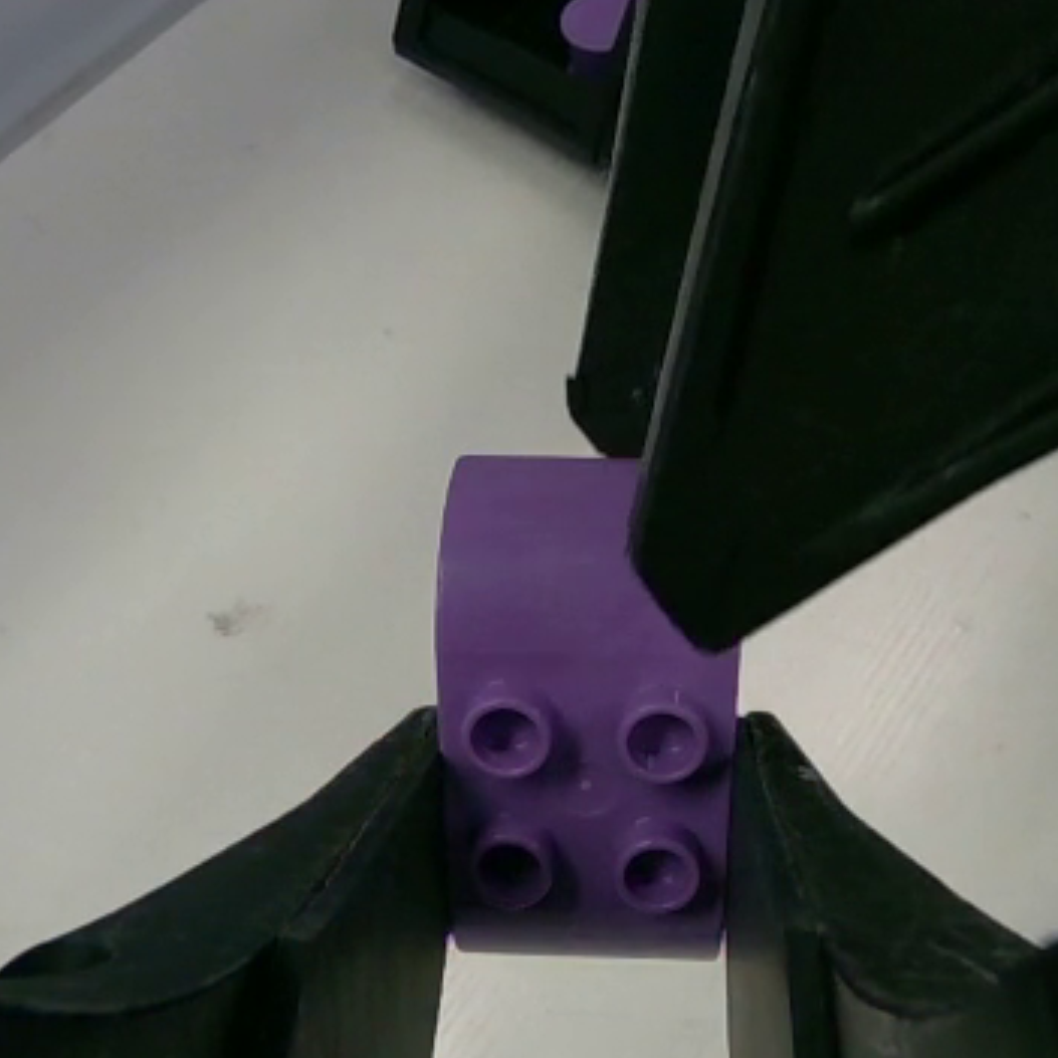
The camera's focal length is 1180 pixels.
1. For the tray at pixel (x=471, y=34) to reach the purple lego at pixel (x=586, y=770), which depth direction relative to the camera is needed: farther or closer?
closer
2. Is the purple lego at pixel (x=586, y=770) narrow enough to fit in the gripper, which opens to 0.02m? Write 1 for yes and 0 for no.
0
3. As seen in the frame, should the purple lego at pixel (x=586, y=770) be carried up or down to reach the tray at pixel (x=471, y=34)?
up
